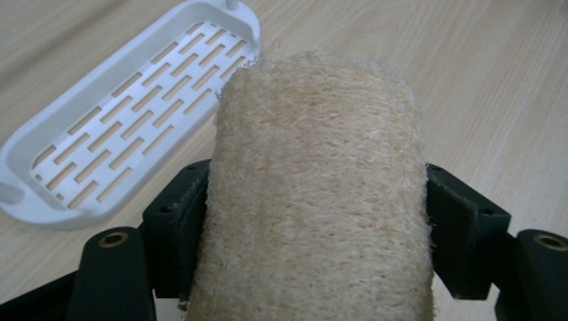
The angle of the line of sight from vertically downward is 25°.
